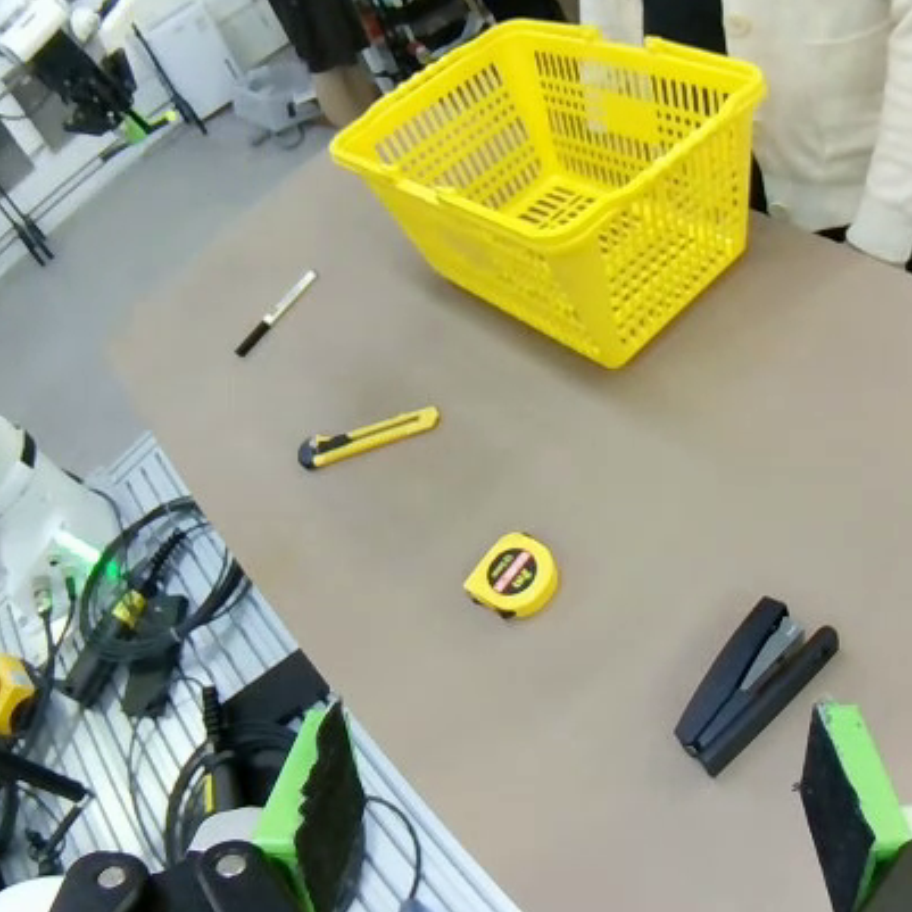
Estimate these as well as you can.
Poking the stapler so it moves toward the image's vertical centre line: right or left side?
right
Is the stapler lost if only the right half of the frame is kept?
no
Which would take fewer copies to span the length of a table: the stapler or the basket @ column 562, row 169?
the basket
From a fixed spot the same distance from both, which of the stapler or the basket @ column 562, row 169 would need more zoom to fill the frame?
the stapler
